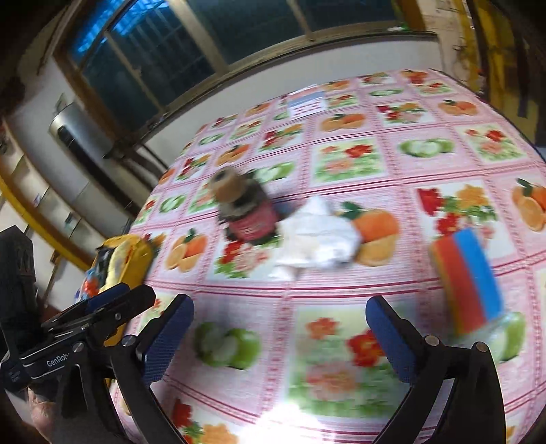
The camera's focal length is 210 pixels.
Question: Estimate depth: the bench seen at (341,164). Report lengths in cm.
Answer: 26.4 cm

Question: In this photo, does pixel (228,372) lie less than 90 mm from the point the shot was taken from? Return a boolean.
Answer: False

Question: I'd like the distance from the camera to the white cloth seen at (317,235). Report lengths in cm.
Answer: 17.4 cm

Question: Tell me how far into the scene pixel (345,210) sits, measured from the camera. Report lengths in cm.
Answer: 21.9 cm

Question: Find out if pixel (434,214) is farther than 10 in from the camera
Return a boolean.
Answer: False

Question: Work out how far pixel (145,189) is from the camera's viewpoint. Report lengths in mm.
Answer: 1765 mm

